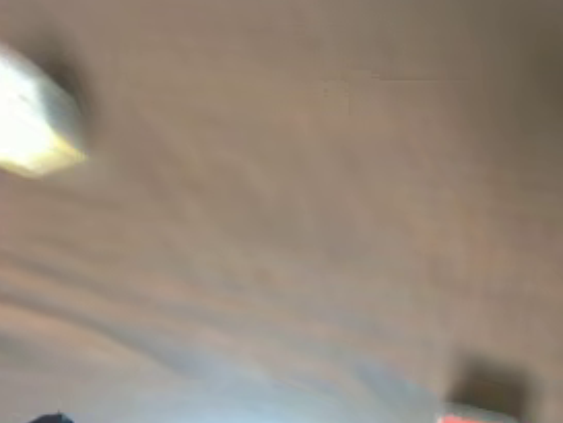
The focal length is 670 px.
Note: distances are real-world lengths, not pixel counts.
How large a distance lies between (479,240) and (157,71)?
0.543 ft

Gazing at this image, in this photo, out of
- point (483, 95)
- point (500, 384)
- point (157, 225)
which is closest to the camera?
point (500, 384)

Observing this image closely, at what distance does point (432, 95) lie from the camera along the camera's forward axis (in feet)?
0.947

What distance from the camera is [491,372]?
0.866 feet

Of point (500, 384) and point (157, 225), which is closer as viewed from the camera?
point (500, 384)

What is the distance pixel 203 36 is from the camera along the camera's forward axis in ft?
1.048

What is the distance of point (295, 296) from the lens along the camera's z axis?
0.949 feet

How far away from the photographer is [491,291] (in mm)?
269

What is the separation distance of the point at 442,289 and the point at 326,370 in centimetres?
5.9

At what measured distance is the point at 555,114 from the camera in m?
0.274

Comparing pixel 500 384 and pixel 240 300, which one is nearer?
pixel 500 384

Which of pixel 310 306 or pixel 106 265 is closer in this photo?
pixel 310 306

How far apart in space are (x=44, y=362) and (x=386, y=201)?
165 millimetres

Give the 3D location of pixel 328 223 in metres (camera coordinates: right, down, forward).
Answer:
(0.022, 0.005, 0.291)

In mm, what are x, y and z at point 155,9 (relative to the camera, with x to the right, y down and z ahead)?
(-57, -94, 328)

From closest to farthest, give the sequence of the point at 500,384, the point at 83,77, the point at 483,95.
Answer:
the point at 500,384, the point at 483,95, the point at 83,77

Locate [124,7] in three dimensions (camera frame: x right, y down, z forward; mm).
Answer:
(-71, -96, 332)

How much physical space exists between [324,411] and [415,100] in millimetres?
139

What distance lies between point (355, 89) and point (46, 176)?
0.146m

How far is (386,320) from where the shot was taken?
0.278 metres

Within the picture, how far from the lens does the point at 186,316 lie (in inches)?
11.79

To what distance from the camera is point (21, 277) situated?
1.053 feet

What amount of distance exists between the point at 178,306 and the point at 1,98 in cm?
11.4
